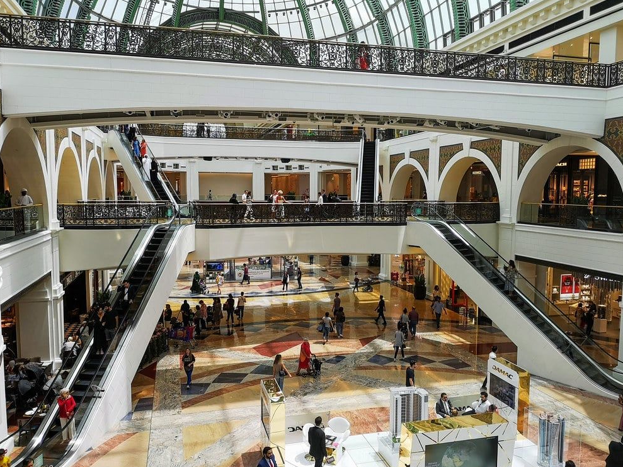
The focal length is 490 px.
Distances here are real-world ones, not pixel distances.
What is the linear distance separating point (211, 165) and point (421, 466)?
28.5 m

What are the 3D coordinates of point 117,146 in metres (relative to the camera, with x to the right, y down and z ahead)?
(-8.10, -3.64, 20.74)

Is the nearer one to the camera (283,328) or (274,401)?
(274,401)

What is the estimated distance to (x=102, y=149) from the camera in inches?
952

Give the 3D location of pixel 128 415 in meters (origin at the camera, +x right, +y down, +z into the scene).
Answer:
(-3.88, 3.85, 10.50)

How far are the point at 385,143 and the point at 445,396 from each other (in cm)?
2038

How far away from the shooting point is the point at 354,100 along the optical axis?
487 inches

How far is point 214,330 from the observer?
59.4ft

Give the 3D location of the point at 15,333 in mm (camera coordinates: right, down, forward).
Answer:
(-8960, 3042, 15048)

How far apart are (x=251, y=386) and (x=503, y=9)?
15.1m

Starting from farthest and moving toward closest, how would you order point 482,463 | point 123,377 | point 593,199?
point 593,199 → point 123,377 → point 482,463

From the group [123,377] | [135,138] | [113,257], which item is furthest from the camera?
[135,138]

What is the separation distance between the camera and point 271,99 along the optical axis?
38.9 ft

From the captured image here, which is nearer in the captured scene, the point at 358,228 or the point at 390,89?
the point at 390,89

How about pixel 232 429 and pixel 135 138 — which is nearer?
pixel 232 429

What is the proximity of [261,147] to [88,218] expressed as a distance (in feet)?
44.2

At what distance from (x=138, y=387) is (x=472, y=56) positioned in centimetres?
1225

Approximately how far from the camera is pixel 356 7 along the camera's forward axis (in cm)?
2775

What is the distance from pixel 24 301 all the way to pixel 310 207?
348 inches

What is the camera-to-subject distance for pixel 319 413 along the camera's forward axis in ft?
30.7

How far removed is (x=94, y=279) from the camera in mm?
23082

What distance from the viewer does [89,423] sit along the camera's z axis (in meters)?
8.13

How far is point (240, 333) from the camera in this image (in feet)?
57.8
